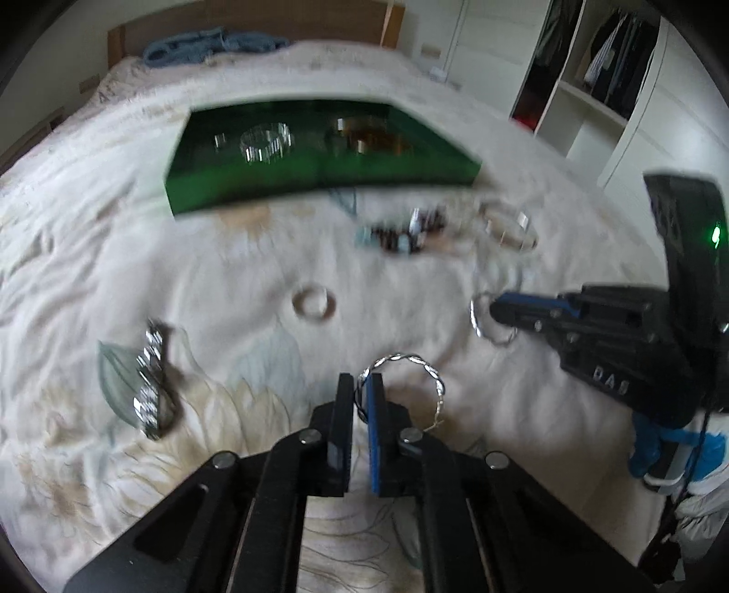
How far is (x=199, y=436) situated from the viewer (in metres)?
0.10

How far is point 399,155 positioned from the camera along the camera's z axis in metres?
0.22

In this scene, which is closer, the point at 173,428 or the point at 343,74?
the point at 173,428

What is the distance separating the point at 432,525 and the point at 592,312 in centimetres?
18.0

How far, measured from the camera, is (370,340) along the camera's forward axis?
0.14 m

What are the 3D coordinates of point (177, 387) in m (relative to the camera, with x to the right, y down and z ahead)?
(-0.091, 0.040, 0.113)

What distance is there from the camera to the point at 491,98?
131.5 centimetres

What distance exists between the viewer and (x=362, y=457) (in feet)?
0.35

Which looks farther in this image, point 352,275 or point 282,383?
point 352,275

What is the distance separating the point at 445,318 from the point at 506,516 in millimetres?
126

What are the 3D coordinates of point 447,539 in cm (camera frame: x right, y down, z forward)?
(1.7, 4.5, 3.8)

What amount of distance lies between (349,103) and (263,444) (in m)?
0.43

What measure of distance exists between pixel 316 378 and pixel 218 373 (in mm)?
49

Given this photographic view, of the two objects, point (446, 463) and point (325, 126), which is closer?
point (446, 463)

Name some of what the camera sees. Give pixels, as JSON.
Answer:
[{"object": "twisted silver bangle", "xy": [427, 368]}, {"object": "wardrobe", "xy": [592, 68]}]

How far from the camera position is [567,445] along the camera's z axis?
0.13 meters

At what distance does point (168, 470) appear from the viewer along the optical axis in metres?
0.09

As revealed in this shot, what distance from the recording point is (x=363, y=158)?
20.5cm
